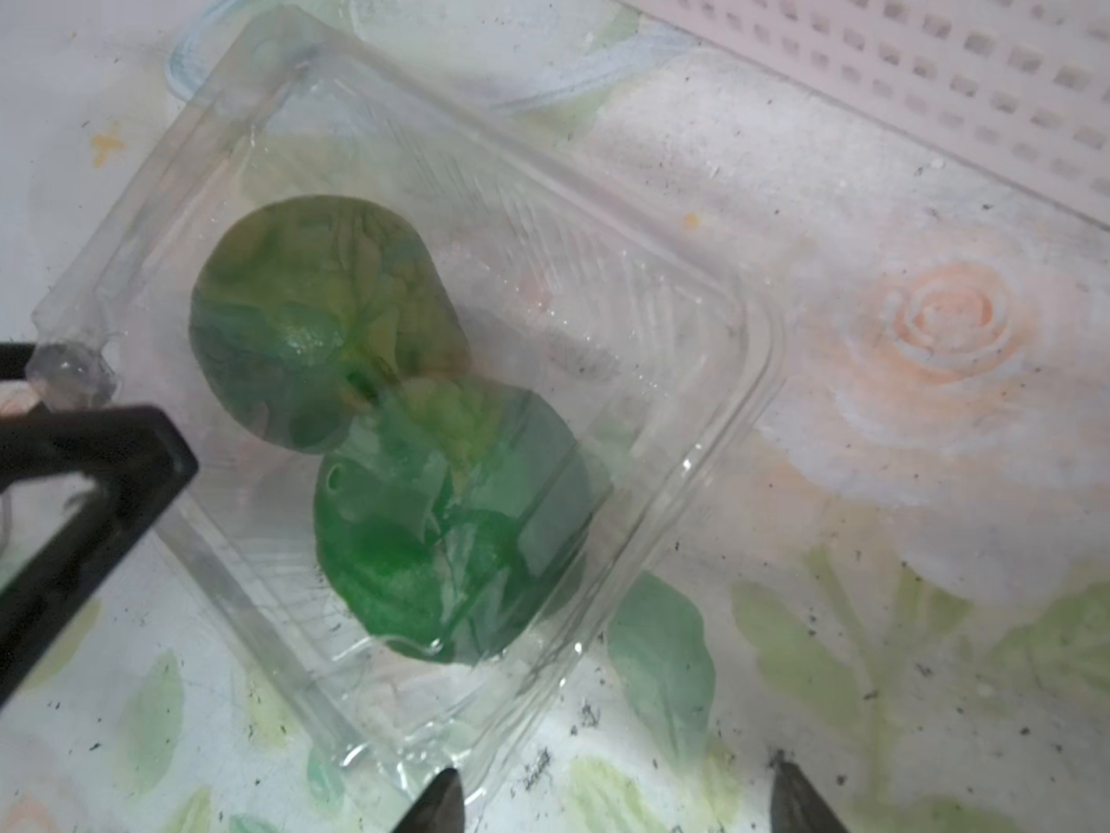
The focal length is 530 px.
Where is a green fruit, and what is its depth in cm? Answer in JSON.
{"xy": [322, 314], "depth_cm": 14.1}
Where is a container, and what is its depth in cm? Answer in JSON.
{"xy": [603, 317], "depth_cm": 18.2}
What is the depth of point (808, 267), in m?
0.169
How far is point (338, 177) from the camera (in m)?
0.220
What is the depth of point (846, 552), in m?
0.153
